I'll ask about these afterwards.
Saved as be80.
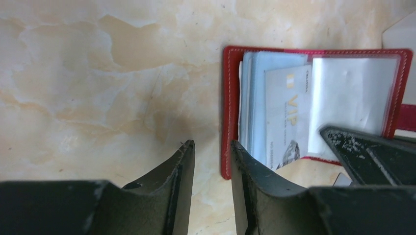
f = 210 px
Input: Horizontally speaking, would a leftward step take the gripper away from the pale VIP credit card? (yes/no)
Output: Yes.
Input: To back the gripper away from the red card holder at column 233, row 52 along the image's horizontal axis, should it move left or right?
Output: Left.
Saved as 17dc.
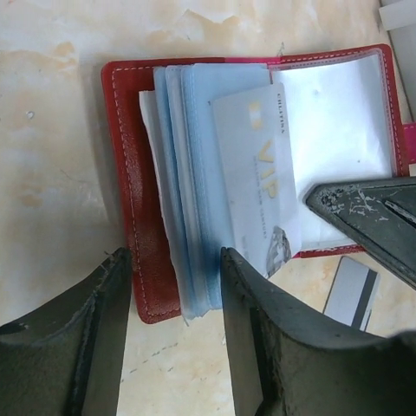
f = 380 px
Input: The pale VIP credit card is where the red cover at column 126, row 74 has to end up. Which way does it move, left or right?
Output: Right.
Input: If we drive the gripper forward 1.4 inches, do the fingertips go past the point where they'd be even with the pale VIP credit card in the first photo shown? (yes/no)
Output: No.
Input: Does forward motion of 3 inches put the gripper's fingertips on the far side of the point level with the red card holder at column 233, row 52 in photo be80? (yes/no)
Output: Yes.
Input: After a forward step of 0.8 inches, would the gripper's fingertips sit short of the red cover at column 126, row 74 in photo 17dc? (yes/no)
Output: Yes.
